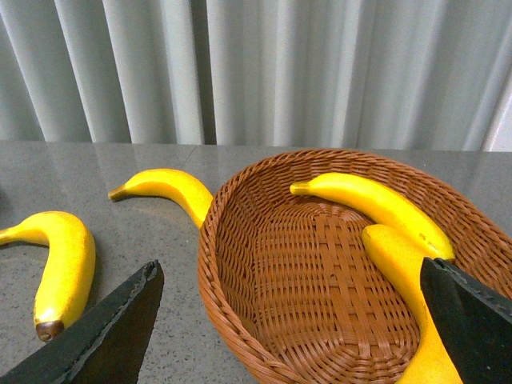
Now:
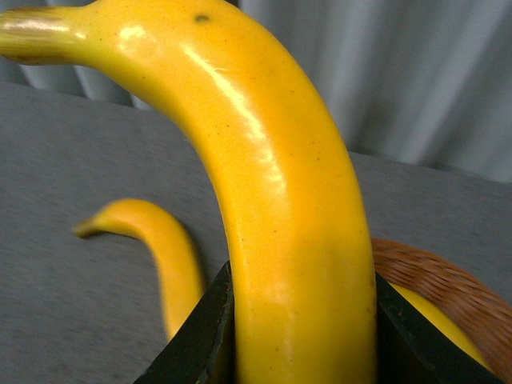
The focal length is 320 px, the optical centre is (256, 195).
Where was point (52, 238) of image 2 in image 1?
[88, 204]
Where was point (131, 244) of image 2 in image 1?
[151, 199]
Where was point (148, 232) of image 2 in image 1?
[167, 179]
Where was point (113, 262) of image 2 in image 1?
[140, 208]
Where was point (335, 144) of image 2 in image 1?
moved
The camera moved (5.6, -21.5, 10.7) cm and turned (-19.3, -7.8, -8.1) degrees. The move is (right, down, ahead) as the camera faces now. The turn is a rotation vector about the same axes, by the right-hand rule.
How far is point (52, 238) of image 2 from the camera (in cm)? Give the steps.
In image 1: (88, 204)
Lens distortion: small
Without the rotation = (88, 204) rotated by (19.3, 7.8, 8.1) degrees = (140, 75)
Shift in y = 75 - 238 = -163 px
Pixels from centre = 75 - 195 = -120 px
Depth = (focal length * move down - pixels from centre * move ahead) / shift = (320 * (-21.5) - (-120) * 10.7) / (-163) = (-6880 - (-1284)) / (-163) = -5596 / (-163) = 34.3 cm
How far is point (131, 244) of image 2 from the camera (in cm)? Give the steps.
In image 1: (151, 199)
Lens distortion: small
Without the rotation = (151, 199) rotated by (19.3, 7.8, 8.1) degrees = (201, 77)
Shift in y = 77 - 244 = -167 px
Pixels from centre = 77 - 195 = -118 px
Depth = (focal length * move down - pixels from centre * move ahead) / shift = (320 * (-21.5) - (-118) * 10.7) / (-167) = (-6880 - (-1262.6)) / (-167) = -5617.4 / (-167) = 33.6 cm
